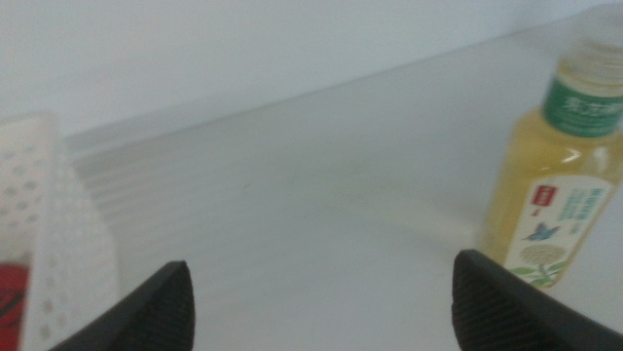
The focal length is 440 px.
From the hand's current position, the dustbin at <49, 224> is to the left.
The approach depth from the fingertips to the tea bottle at <565, 185> is about 13.9 centimeters.
To center on the tea bottle at <565, 185>, the arm must translate right.
The distance between the lens and the dustbin at <49, 224> is 27.7 centimeters.
